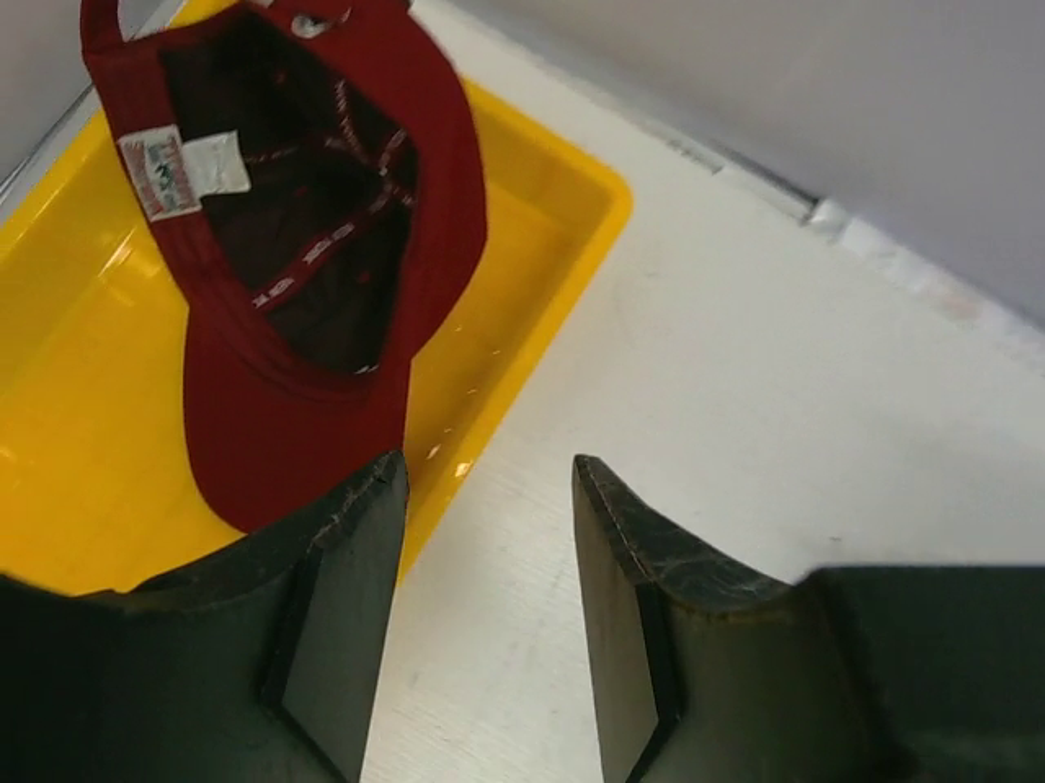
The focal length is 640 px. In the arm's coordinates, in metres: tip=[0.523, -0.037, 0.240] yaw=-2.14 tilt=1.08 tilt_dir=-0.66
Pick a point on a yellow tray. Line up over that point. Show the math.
Yellow tray: at (103, 509)
Where the gripper would land: (448, 494)
Gap right in the image ≈ -0.181 m
Gap up in the image ≈ -0.007 m
Image right, in the arm's axes = (cos(yaw), sin(yaw)) = (cos(-2.14), sin(-2.14)) = (-0.539, -0.842)
Image up, in the arm's axes = (-sin(yaw), cos(yaw)) = (0.842, -0.539)
Move = gap right · image right + gap up · image up = -0.181 · (-0.539, -0.842) + (-0.007) · (0.842, -0.539) = (0.092, 0.156) m
Target = tip + move = (0.523, -0.037) + (0.092, 0.156) = (0.615, 0.119) m
Length of the move = √(0.092² + 0.156²) = 0.181 m
Lined up before the move (within 0.02 m)? 0.181 ≥ 0.02, so no
